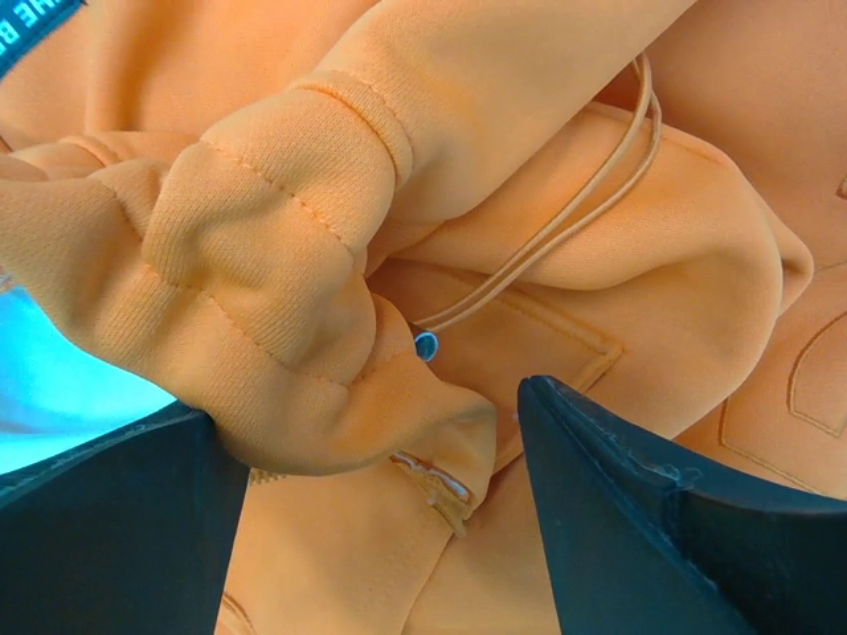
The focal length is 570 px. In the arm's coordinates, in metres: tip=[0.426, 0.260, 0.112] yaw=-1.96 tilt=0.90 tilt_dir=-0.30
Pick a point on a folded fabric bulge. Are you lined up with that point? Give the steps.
Folded fabric bulge: pixel (277, 293)
Going straight down, the gripper lands at: (388, 384)
Offset right in the picture: about -0.015 m
Offset up in the picture: about 0.022 m
Picture right, in the arm's axes = (cos(yaw), sin(yaw)) = (cos(-1.96), sin(-1.96)) = (-0.379, -0.925)
Picture up, in the arm's axes = (-sin(yaw), cos(yaw)) = (0.925, -0.379)
Move = offset right * picture right + offset up * picture up = -0.015 * (-0.379, -0.925) + 0.022 * (0.925, -0.379) = (0.026, 0.006) m
New position = tip + move = (0.426, 0.260) + (0.026, 0.006) = (0.452, 0.266) m
Length of the move = sqrt(0.026^2 + 0.006^2) = 0.027 m
Lined up (within 0.02 m)? 0.027 >= 0.02, so no
